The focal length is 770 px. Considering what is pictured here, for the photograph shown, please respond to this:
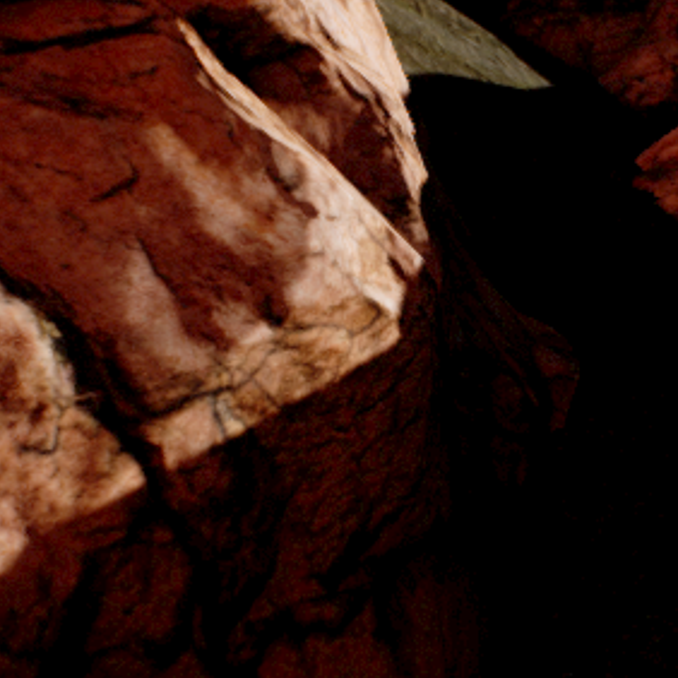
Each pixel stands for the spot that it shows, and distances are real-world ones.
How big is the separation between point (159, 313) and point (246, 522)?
6.26 feet

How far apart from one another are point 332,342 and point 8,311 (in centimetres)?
262

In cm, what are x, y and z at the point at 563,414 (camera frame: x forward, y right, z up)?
(1056, 323, -108)

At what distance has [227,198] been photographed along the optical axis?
7.39 metres

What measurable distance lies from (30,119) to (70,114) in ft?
1.14

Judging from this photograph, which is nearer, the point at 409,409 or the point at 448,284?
the point at 409,409

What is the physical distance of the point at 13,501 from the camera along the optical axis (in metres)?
5.80

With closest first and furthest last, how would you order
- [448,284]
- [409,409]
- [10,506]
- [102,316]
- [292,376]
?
[10,506] → [102,316] → [292,376] → [409,409] → [448,284]

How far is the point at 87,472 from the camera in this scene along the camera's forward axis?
6.06 m

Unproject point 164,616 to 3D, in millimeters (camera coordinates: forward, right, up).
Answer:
(6274, -1300, -2164)

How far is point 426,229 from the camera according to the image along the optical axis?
9009mm

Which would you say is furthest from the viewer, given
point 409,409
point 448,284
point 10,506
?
point 448,284

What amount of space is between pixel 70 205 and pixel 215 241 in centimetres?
124

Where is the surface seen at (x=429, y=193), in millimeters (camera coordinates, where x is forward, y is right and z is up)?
(9777, 1211, 1863)

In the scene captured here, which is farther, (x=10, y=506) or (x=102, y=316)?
(x=102, y=316)

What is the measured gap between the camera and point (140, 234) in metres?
6.96

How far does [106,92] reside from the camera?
7.82 metres

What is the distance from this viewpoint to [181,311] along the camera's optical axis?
261 inches

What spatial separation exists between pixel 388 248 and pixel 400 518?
2.82 metres

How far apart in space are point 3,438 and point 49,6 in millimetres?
5122

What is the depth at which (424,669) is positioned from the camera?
24.7 ft
